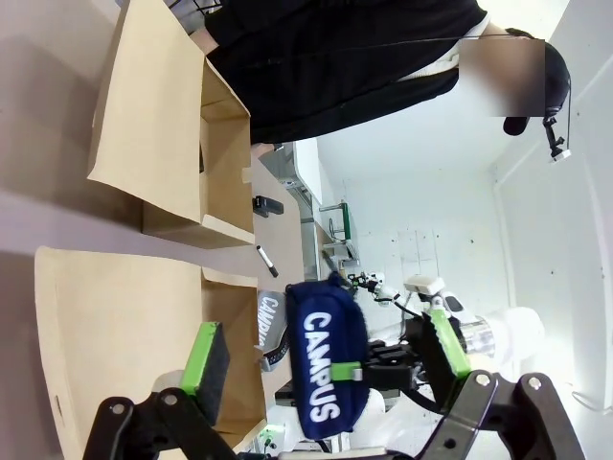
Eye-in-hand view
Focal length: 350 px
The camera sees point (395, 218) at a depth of 370.9 centimeters.
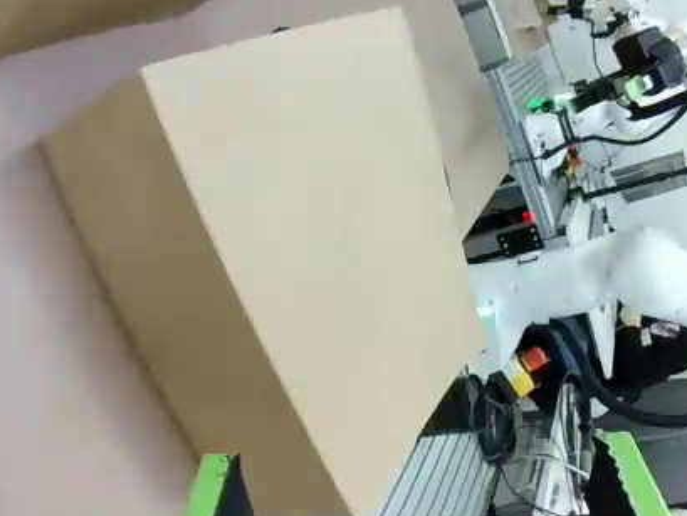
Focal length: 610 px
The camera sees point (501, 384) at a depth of 107.6 centimeters.
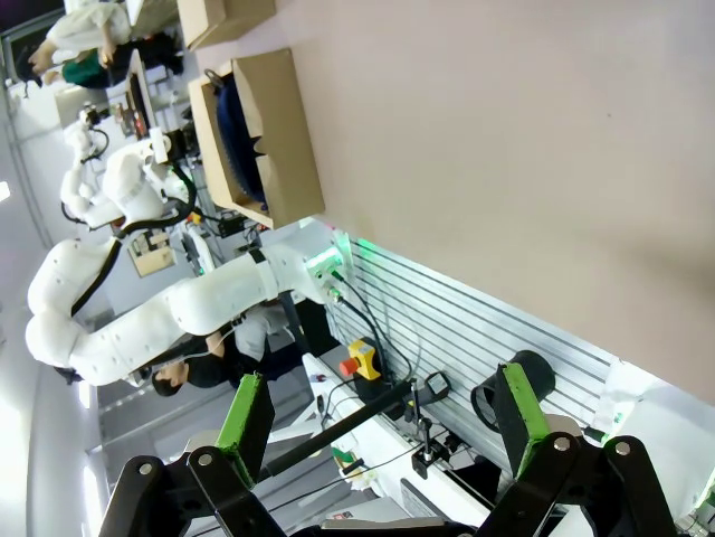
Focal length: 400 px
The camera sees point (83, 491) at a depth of 279.1 centimeters.
